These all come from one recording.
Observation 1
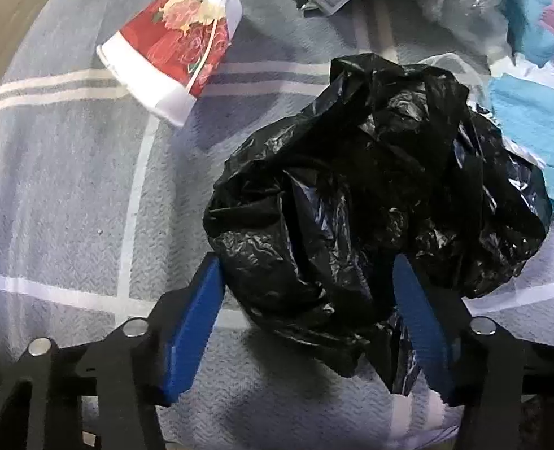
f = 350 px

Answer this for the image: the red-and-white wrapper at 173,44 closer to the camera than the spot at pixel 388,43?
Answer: yes
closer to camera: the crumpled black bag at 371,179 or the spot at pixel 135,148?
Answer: the crumpled black bag at 371,179
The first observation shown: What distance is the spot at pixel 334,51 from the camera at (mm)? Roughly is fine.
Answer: 174 millimeters
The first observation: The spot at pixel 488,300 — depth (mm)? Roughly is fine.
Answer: 129 millimeters
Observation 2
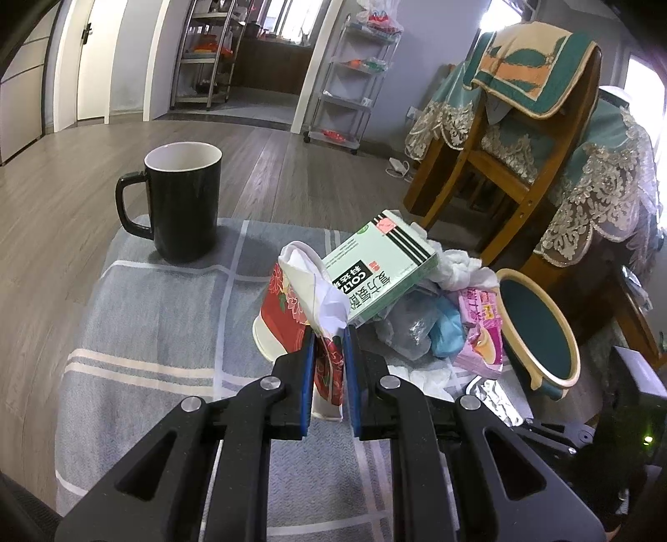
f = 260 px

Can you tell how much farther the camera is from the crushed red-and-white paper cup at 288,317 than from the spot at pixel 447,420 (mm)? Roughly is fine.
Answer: 69 millimeters
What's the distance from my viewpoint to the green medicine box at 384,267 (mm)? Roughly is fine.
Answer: 212 millimeters
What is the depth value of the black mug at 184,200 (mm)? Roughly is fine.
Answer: 203 millimeters
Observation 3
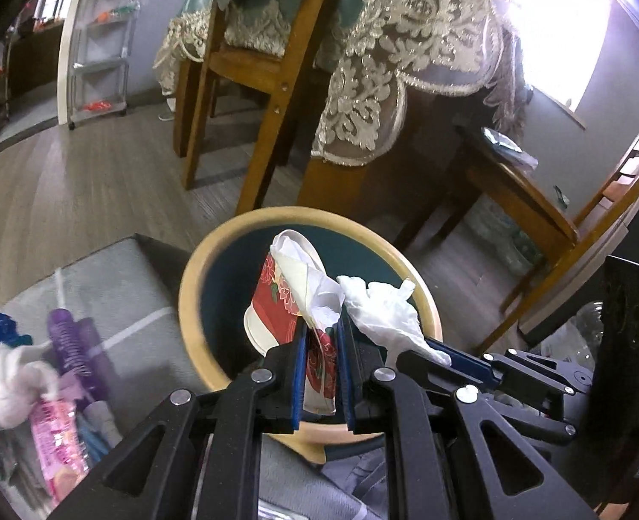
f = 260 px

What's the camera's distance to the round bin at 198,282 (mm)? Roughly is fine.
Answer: 206 millimeters
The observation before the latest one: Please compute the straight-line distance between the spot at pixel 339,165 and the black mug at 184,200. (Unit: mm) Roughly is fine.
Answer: 1186 millimeters
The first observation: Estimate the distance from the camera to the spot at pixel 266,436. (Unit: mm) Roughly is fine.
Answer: 119 millimeters
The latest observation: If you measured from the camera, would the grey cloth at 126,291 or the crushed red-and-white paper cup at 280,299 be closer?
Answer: the crushed red-and-white paper cup
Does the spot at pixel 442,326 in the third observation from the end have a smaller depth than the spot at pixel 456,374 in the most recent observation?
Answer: yes
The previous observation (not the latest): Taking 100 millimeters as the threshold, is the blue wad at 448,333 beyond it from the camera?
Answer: yes
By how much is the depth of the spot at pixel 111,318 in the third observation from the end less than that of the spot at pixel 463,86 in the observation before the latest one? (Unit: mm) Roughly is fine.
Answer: 433 millimeters
